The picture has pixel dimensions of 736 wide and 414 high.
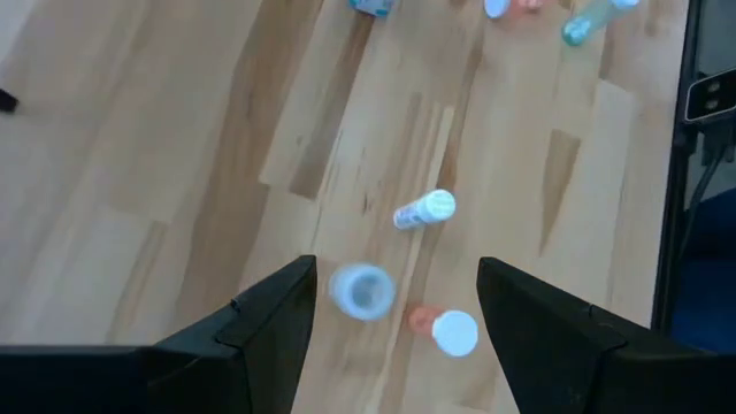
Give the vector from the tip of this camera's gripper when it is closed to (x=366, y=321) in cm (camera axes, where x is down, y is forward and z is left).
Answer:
(6.4, 16.8, 1.3)

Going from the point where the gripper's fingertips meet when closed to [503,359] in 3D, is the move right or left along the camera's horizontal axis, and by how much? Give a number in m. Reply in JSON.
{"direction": "right", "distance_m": 0.023}

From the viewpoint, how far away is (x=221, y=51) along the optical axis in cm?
27.9

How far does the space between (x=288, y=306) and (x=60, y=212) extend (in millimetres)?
248

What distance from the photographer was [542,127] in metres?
0.336

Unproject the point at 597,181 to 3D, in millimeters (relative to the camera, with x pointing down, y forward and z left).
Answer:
(-27, 342, -210)

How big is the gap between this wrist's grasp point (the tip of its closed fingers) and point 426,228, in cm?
19.1

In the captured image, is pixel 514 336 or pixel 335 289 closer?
pixel 514 336

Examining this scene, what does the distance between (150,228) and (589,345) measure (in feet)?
0.876

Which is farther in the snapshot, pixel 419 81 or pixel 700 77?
pixel 700 77

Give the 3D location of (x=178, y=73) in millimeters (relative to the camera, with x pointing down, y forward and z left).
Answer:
(-100, 270, 140)

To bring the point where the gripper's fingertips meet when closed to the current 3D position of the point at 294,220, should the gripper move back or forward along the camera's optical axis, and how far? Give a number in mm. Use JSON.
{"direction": "forward", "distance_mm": 166}

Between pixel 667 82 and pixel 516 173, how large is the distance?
0.210m

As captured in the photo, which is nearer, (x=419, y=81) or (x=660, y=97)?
(x=419, y=81)

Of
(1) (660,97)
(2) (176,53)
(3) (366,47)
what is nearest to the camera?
(2) (176,53)

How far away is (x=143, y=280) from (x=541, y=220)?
31.2 centimetres

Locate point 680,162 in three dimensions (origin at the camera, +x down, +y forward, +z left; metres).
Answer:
(-0.047, 0.362, -0.304)

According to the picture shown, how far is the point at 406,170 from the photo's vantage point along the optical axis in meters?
0.300

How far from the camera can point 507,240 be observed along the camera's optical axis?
0.314 m

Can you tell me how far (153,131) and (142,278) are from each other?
0.102 m

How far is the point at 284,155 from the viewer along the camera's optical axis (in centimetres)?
27.9

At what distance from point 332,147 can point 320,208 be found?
49 mm

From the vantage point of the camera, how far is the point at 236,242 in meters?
0.264

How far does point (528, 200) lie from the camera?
0.323 meters

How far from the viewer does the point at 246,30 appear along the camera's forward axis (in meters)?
0.286

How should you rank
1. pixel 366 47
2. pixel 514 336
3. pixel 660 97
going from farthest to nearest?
1. pixel 660 97
2. pixel 366 47
3. pixel 514 336

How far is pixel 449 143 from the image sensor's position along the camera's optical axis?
0.312m
